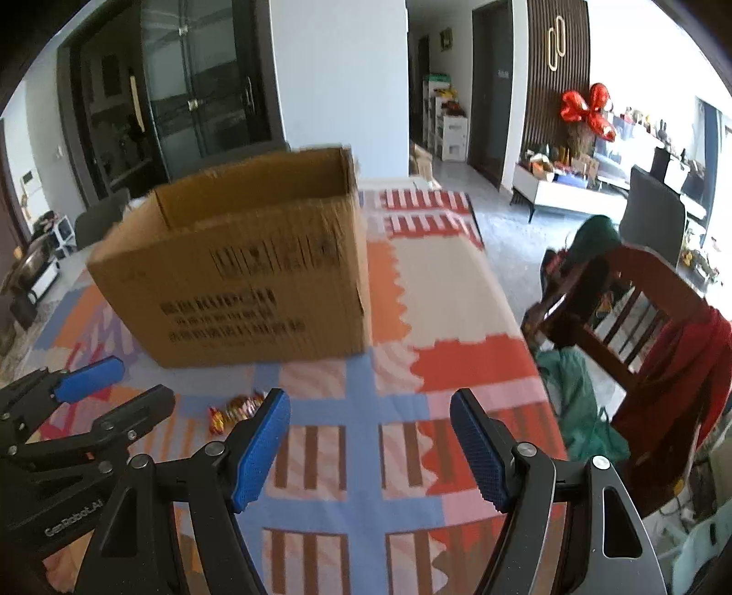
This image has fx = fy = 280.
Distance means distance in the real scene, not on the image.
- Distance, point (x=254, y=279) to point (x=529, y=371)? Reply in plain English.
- The Euclidean distance from point (x=254, y=279) to point (x=529, y=371) measures 0.242 m.
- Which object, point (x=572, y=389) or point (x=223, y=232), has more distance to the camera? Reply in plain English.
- Of point (x=572, y=389) and point (x=223, y=232), the camera is farther from point (x=572, y=389).
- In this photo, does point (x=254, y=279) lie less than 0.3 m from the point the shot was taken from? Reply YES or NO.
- YES.
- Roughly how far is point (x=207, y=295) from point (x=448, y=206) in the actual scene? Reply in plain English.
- As the crow flies, point (x=207, y=295) to point (x=448, y=206) is 0.431 m.
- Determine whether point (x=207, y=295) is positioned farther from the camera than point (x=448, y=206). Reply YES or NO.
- NO.
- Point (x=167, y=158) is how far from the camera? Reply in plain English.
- Seen from the camera, point (x=167, y=158) lies at a depth of 1.132 m.
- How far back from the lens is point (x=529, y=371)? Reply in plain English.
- The picture puts point (x=529, y=371) at a depth of 0.228 m.
